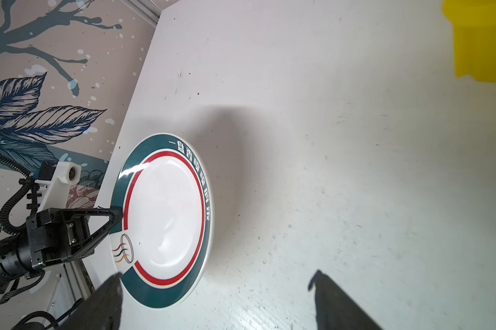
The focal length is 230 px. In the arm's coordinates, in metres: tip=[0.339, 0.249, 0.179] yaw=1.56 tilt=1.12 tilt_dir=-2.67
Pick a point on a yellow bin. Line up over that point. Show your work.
Yellow bin: pixel (478, 5)
Where the gripper would land: (343, 278)
Gap right in the image: about 0.120 m
Gap up in the image: about 0.117 m
Image right, in the arm's axes = (cos(yaw), sin(yaw)) = (cos(1.56), sin(1.56)) = (0.011, 1.000)
Image up, in the arm's axes = (-sin(yaw), cos(yaw)) = (-1.000, 0.011)
Move = gap right * image right + gap up * image up = 0.120 * (0.011, 1.000) + 0.117 * (-1.000, 0.011) = (-0.116, 0.121) m
Goal = tip + move = (0.339, 0.249) + (-0.116, 0.121) = (0.223, 0.370) m
Length of the move = sqrt((-0.116)^2 + 0.121^2) = 0.168 m
Lined up already (within 0.02 m)? 0.168 >= 0.02, so no
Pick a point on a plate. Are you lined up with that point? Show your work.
Plate: pixel (162, 238)
Where the gripper would land: (343, 278)
Gap right in the image: about -0.197 m
Gap up in the image: about 0.044 m
Image right, in the arm's axes = (cos(yaw), sin(yaw)) = (cos(1.56), sin(1.56)) = (0.011, 1.000)
Image up, in the arm's axes = (-sin(yaw), cos(yaw)) = (-1.000, 0.011)
Move = gap right * image right + gap up * image up = -0.197 * (0.011, 1.000) + 0.044 * (-1.000, 0.011) = (-0.046, -0.197) m
Goal = tip + move = (0.339, 0.249) + (-0.046, -0.197) = (0.293, 0.052) m
Length of the move = sqrt((-0.046)^2 + (-0.197)^2) = 0.202 m
Lined up (within 0.02 m)? 0.202 >= 0.02, so no
